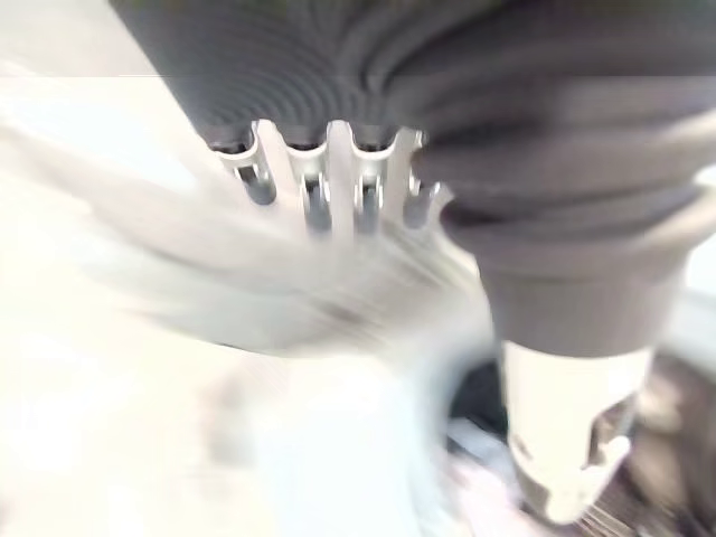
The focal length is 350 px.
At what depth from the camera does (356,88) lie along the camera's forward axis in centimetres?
6.1

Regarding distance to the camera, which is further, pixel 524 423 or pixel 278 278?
pixel 278 278

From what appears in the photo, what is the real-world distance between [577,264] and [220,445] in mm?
144

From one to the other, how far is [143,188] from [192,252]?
2.9cm

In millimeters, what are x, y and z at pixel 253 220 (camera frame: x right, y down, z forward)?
(-48, -29, 148)

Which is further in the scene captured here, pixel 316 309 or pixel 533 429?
pixel 316 309

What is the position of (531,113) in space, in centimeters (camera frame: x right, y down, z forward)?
(2.2, -2.3, 4.6)

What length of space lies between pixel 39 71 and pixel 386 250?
0.190m

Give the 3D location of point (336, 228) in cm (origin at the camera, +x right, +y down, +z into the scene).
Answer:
(-1.3, -2.6, 15.1)

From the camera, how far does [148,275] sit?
0.141 m

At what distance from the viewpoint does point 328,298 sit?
141 millimetres

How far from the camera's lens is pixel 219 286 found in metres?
0.146

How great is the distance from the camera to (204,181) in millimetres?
143

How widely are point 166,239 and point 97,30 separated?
4.65 inches

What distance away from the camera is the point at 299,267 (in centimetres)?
14.3

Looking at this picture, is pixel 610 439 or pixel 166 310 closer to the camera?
pixel 610 439

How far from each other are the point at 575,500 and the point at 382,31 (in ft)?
0.291

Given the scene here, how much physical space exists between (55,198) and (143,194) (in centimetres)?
3.0

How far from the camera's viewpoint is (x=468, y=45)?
40 mm

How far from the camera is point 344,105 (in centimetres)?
6.8

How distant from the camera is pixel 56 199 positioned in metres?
0.129
